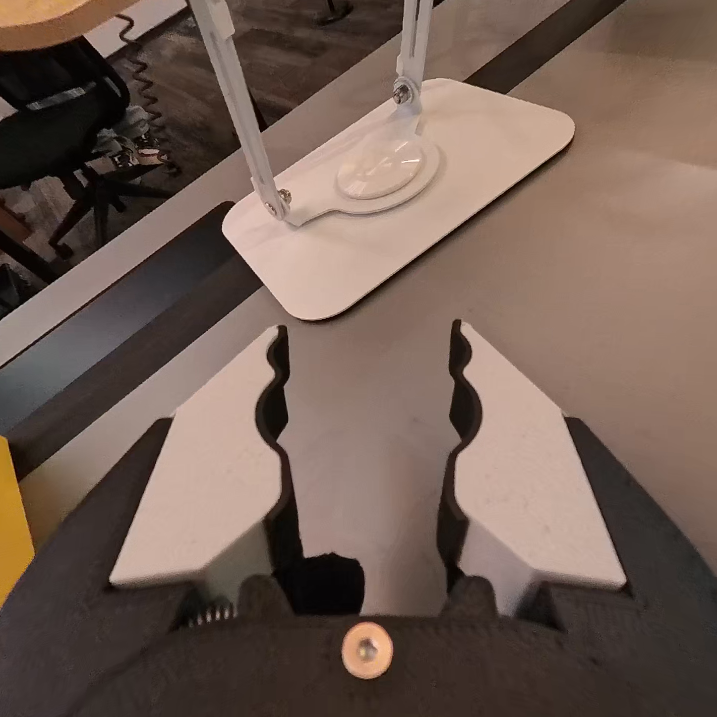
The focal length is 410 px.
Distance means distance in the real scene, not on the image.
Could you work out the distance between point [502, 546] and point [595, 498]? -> Point [502, 546] and point [595, 498] are 0.8 inches apart.
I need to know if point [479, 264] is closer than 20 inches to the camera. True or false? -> True.
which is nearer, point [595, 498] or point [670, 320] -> Of point [595, 498] and point [670, 320], the one in front from the camera's view is point [595, 498].
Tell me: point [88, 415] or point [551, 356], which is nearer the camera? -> Between point [88, 415] and point [551, 356], the lens is nearest to point [551, 356].
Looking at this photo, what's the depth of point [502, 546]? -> The range from the camera to point [502, 546] is 2.5 inches.
